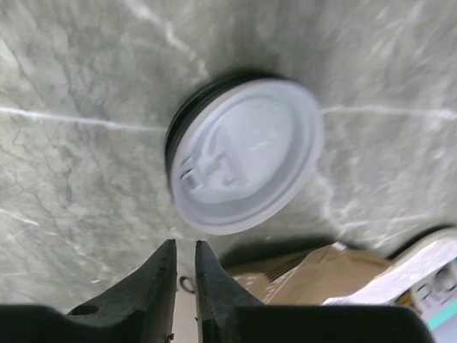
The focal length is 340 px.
- width check, the white lid vs 6 cm: is it wider
[1] Yes [2] No
- [1]
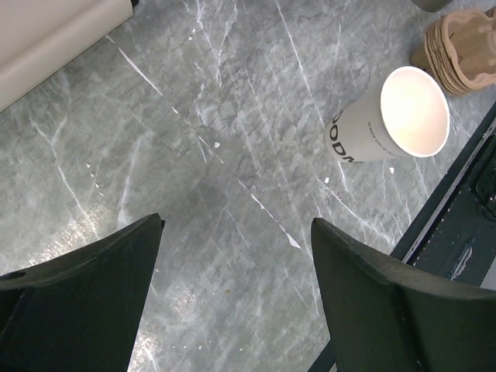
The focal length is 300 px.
- width check, the white paper cup vs 4.2 cm: is it wider
[1] No [2] Yes
- [2]
